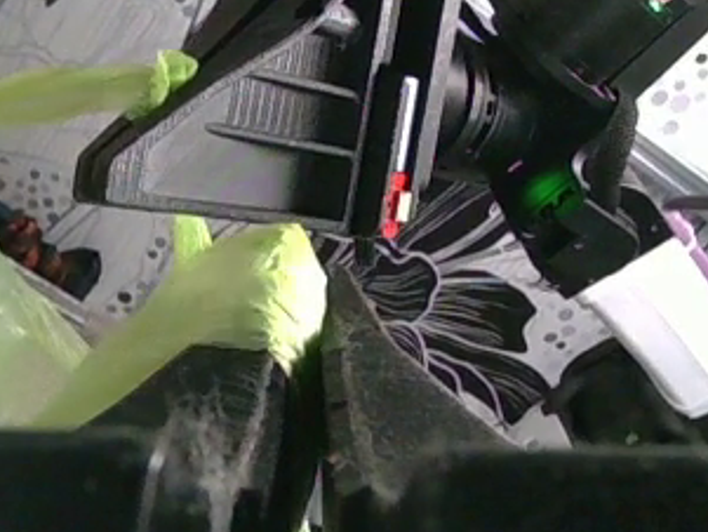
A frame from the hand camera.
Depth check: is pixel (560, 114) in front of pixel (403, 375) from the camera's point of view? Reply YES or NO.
NO
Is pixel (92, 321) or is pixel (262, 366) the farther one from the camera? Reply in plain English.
Pixel (92, 321) is the more distant one.
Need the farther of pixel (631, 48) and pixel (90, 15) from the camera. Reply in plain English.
Pixel (90, 15) is more distant.
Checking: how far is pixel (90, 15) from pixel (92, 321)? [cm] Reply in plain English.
Best guess: 30cm.
